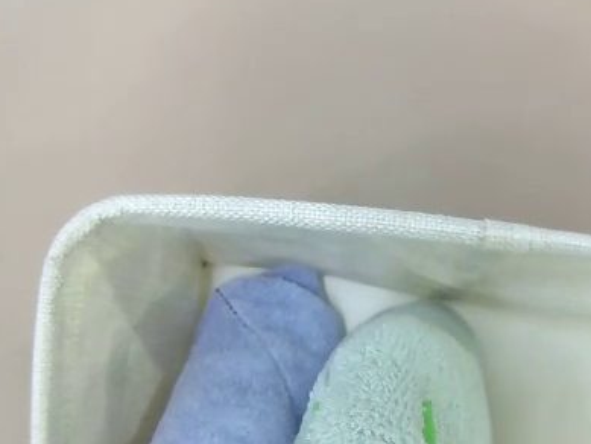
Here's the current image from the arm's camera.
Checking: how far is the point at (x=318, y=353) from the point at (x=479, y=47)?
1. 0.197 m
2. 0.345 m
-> 1. 0.197 m
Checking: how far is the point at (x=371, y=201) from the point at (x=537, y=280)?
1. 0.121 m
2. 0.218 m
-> 1. 0.121 m
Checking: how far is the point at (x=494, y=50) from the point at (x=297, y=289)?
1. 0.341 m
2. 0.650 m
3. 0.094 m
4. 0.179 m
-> 4. 0.179 m
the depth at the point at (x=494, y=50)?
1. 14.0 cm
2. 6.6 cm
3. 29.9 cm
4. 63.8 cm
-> 3. 29.9 cm
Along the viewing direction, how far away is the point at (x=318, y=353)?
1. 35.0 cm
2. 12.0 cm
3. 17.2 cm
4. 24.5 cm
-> 4. 24.5 cm
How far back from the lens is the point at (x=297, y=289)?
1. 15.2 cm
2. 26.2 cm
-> 2. 26.2 cm
